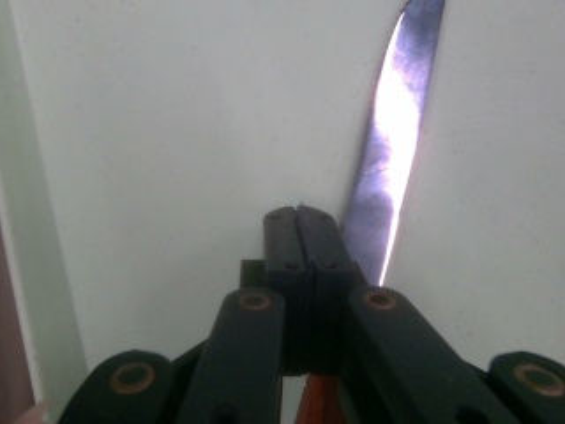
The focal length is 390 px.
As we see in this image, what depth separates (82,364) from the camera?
0.368ft

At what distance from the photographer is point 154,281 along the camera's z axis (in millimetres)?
114

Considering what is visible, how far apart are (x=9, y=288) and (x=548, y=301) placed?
0.207 meters

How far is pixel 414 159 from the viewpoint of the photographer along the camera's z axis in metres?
0.112

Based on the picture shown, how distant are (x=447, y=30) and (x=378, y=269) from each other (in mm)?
73

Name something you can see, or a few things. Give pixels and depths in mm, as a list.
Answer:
- blade (391, 133): 113 mm

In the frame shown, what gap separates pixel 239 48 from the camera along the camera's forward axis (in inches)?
4.69

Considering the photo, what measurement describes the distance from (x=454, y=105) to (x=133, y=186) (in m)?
0.099

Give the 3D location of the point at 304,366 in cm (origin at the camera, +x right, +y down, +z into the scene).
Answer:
(0.4, 3.1, 7.8)

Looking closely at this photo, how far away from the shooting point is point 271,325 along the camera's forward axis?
63mm

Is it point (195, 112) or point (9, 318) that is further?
point (9, 318)

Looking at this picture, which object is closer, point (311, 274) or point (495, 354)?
point (311, 274)

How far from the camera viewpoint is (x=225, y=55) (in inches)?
4.70

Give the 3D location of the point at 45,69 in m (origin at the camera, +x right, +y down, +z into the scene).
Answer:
(-0.080, -0.048, 0.124)

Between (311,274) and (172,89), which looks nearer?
(311,274)

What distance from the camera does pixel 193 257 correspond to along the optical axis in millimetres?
114

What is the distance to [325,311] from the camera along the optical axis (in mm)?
76

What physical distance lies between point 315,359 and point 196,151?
0.071 meters
